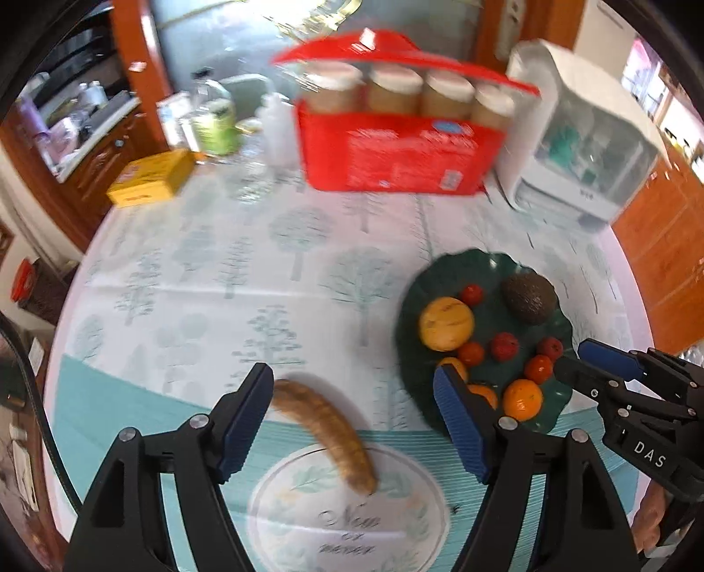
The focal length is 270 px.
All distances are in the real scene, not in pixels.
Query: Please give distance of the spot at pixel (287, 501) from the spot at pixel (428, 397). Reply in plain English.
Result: It comes to 17.7 cm.
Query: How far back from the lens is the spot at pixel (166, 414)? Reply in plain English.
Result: 23.8 cm, roughly.
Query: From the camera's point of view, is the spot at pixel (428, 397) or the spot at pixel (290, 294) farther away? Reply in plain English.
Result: I think the spot at pixel (290, 294).
